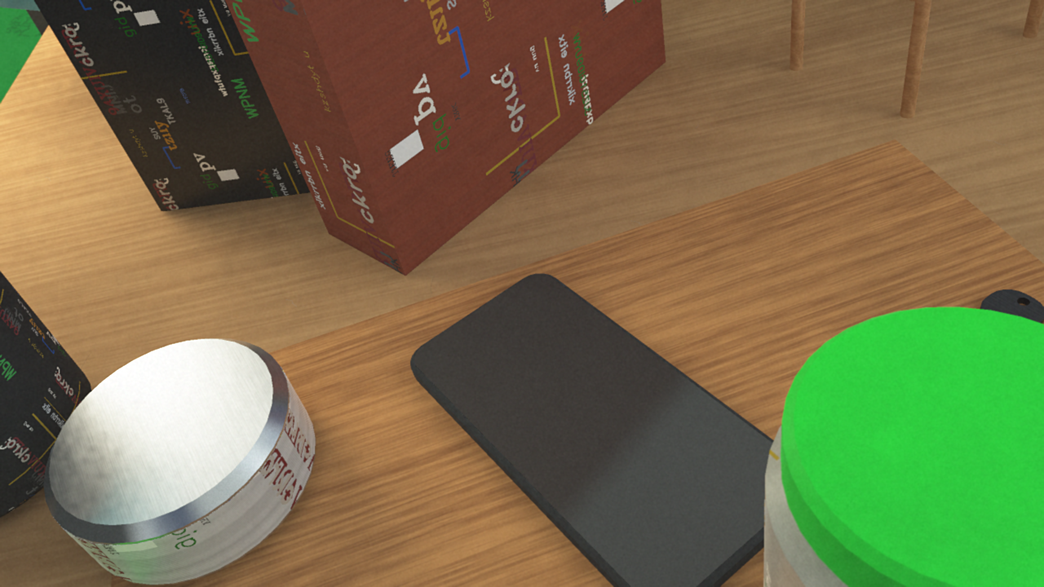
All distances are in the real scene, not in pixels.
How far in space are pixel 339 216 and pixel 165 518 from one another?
0.163 metres

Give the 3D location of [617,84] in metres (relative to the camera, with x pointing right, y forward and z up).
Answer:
(0.048, 0.439, 0.106)

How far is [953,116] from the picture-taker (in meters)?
0.388

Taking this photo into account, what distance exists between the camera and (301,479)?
298mm

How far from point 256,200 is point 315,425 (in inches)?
6.42

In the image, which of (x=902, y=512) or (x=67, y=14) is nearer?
(x=902, y=512)

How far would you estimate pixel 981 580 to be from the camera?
13.0 centimetres

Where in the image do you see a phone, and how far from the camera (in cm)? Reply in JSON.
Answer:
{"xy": [603, 436], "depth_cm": 28.8}

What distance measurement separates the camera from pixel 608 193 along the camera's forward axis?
39.4cm

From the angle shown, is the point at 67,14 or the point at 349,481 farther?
the point at 67,14

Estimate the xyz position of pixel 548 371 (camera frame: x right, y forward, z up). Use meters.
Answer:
(0.010, 0.313, -0.028)

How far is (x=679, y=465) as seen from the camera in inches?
10.80

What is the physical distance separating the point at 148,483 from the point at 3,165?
342 mm

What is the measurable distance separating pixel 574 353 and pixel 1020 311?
0.508 ft

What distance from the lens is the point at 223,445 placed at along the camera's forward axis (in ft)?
0.918

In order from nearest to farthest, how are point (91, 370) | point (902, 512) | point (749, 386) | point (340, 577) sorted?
point (902, 512) < point (340, 577) < point (749, 386) < point (91, 370)

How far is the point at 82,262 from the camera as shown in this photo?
0.432 meters

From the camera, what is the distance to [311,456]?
306mm
